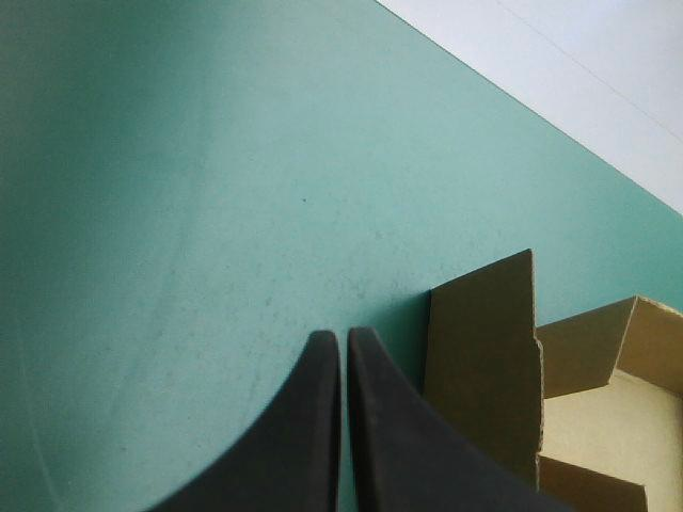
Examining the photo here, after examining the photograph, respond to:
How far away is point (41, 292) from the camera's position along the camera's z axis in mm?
276

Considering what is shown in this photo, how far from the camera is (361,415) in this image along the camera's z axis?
89 mm

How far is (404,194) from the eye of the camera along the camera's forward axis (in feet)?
1.455

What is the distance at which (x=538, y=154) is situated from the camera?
0.572 m

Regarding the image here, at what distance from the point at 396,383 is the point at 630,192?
654 mm

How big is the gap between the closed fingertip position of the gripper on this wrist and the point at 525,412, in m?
0.196

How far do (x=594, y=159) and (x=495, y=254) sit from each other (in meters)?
0.248

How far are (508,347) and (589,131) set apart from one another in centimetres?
43.3

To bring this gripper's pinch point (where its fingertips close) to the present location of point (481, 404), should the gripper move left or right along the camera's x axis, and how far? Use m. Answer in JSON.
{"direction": "right", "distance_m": 0.084}

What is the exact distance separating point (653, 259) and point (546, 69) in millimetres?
256

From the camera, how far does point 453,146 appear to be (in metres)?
0.501

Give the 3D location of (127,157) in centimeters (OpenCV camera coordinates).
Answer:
(-13.0, -4.5, 32.8)

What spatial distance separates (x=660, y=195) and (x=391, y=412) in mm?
719

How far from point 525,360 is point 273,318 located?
15.2cm

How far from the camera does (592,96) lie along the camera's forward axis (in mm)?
680

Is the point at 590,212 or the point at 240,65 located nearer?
the point at 240,65

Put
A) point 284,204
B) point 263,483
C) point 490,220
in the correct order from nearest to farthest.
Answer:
point 263,483, point 284,204, point 490,220

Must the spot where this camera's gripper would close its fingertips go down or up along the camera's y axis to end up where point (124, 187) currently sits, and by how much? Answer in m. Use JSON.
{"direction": "up", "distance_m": 0.057}

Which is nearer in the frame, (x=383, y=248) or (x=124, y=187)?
(x=124, y=187)

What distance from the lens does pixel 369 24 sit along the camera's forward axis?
0.503 meters

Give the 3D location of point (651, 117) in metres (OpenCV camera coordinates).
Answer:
(0.440, -0.157, 0.747)

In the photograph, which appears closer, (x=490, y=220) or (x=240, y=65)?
(x=240, y=65)

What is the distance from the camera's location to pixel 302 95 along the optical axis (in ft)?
1.392

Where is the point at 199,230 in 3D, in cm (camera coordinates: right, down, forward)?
(-8.7, 0.1, 33.4)

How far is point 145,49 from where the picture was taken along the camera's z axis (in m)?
0.364

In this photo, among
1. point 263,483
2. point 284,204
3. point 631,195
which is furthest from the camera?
point 631,195

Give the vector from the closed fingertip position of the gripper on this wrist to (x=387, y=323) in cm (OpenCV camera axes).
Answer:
(3.5, 3.7, 26.5)
